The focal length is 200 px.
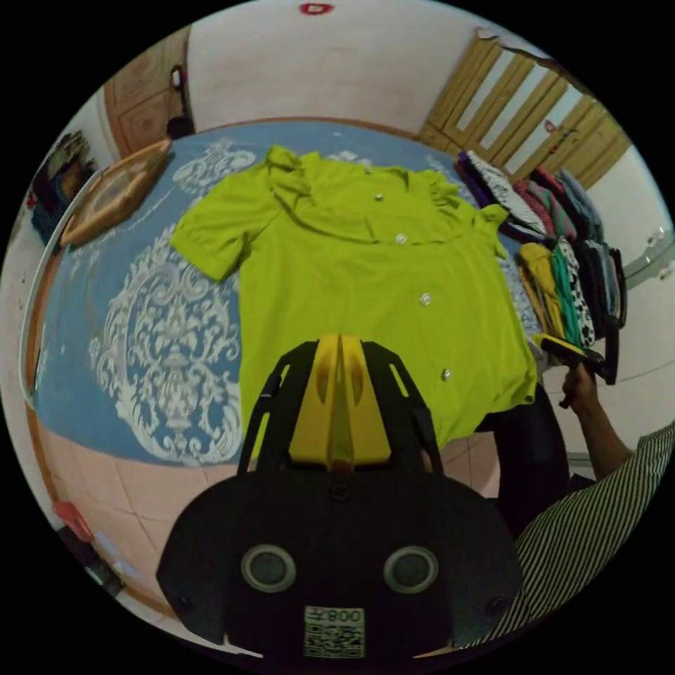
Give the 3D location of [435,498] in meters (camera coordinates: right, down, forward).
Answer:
(0.028, 0.046, 0.043)

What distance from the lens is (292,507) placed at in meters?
0.043

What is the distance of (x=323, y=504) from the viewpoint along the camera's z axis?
4.4cm

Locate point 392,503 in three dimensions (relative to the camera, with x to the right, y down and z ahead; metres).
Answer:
(0.015, 0.045, 0.044)

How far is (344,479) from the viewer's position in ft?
0.165

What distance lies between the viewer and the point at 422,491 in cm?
4.6

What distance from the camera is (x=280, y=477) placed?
1.95 inches

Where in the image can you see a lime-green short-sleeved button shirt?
(365, 280)

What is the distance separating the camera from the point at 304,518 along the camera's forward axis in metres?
0.040

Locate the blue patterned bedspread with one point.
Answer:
(140, 337)

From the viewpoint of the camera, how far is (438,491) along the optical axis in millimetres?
45

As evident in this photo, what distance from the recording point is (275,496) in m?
0.045
